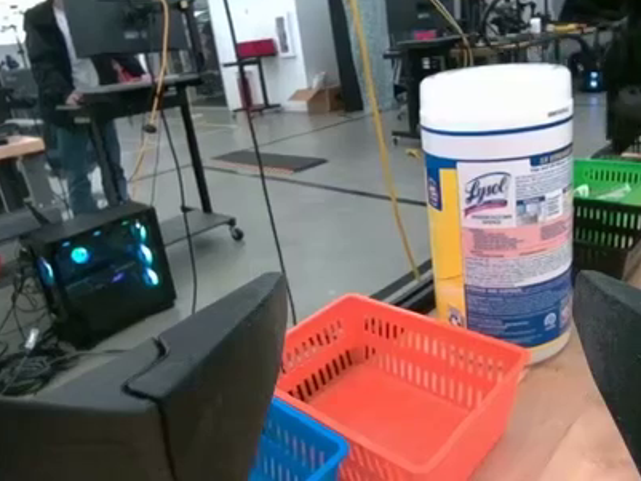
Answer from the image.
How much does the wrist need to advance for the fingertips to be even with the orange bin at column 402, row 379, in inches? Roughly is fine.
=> 8 in.
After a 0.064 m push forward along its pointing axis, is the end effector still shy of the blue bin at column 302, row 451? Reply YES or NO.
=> YES.
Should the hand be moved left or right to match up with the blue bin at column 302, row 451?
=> Left.
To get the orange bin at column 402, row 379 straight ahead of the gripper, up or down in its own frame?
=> Down.
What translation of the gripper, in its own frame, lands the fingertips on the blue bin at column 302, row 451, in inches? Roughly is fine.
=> Left by 2 in, then down by 6 in, then forward by 4 in.
